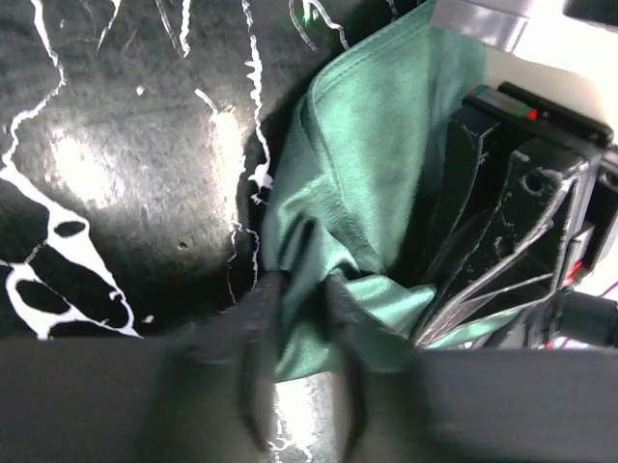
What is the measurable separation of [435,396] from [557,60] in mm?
112

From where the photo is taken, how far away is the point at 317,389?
18.9cm

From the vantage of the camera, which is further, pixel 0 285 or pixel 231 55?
pixel 231 55

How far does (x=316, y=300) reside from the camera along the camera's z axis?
0.465 ft

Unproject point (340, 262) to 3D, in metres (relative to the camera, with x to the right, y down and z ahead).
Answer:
(0.012, 0.011, 0.153)

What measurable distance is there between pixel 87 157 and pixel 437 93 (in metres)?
0.157

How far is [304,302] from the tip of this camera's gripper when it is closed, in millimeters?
11

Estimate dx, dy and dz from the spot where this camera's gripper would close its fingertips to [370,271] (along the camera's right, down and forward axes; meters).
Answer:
(0.031, -0.001, 0.037)

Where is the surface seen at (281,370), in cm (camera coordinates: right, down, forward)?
(-1.0, 4.9, 13.6)

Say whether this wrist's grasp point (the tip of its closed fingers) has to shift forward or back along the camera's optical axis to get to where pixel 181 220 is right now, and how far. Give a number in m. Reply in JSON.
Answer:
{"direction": "back", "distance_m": 0.025}

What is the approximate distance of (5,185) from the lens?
0.091m

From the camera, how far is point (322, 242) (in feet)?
0.474

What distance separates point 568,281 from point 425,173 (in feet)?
0.285

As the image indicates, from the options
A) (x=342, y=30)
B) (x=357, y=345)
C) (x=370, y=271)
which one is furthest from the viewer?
(x=370, y=271)

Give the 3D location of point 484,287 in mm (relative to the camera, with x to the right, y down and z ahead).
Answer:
(84, 26, 182)

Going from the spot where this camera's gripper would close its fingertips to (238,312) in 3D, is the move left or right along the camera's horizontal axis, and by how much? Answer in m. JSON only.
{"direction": "left", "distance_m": 0.018}

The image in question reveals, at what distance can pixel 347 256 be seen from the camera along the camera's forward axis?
0.156 meters

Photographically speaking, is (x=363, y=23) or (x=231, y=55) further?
(x=363, y=23)

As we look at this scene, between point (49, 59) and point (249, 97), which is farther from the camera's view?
point (249, 97)

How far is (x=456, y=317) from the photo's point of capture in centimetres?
19.0

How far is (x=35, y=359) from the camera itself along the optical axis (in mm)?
33

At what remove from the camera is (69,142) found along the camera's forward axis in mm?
99

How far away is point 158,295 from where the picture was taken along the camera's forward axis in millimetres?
123

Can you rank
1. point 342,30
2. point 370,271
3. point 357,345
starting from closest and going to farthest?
point 357,345 < point 342,30 < point 370,271

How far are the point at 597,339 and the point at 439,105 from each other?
0.405 metres

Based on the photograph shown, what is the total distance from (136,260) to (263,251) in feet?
0.153

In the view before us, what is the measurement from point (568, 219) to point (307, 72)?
0.375ft
